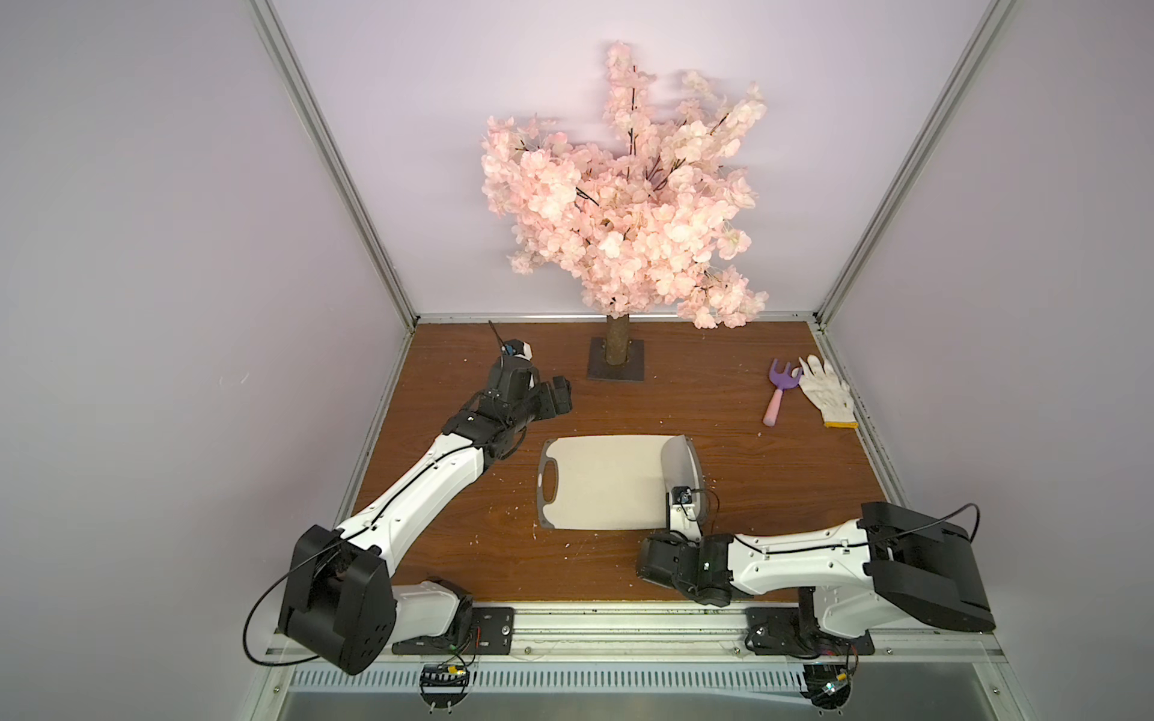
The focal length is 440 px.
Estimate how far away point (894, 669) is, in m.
0.722
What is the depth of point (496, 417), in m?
0.623
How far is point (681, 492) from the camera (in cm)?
74.7
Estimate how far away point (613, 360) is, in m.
1.114
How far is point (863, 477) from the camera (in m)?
0.942
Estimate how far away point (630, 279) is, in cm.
74.4
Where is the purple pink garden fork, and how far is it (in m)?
(785, 380), 1.075 m
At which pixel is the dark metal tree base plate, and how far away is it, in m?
(598, 366), 1.125 m
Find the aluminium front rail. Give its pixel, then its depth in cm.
(538, 632), 76.3 cm
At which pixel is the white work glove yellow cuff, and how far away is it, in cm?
(834, 398), 105.4 cm
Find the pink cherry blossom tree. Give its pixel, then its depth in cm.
(647, 216), 65.9 cm
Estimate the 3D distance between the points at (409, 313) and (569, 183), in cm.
79.3
